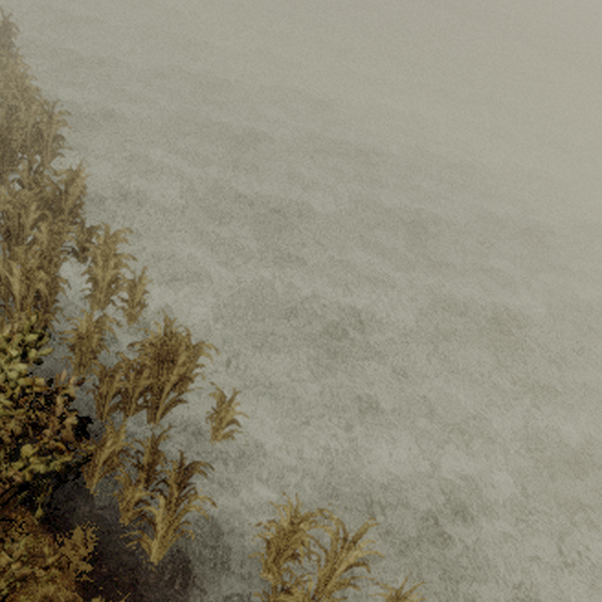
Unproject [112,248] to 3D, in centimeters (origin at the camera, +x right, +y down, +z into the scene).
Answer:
(-351, -103, 1130)

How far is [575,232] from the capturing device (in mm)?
22864

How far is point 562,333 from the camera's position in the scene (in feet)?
54.5

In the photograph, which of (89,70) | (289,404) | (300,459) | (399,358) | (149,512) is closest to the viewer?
(149,512)

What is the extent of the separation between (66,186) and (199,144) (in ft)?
24.8

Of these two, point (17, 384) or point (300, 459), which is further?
point (300, 459)

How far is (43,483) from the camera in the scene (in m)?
8.27

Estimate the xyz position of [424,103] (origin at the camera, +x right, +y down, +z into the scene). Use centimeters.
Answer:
(710, -1129, 3234)

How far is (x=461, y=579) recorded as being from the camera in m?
9.82

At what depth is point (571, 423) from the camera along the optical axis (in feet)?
44.7

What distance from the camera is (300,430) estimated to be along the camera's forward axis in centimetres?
1135

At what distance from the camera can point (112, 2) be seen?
98.2 ft

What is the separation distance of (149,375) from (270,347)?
303cm

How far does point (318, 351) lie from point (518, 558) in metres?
5.59

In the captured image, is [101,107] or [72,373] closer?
[72,373]

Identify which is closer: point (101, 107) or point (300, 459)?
point (300, 459)

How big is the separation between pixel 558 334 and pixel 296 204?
8.68m

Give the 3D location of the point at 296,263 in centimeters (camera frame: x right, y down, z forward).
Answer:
(-8, -105, 1569)

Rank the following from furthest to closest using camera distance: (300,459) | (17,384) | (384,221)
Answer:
(384,221)
(300,459)
(17,384)

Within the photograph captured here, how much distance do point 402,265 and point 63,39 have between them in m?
17.2

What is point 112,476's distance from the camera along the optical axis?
957 centimetres

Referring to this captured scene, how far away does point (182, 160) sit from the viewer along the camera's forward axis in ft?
60.5
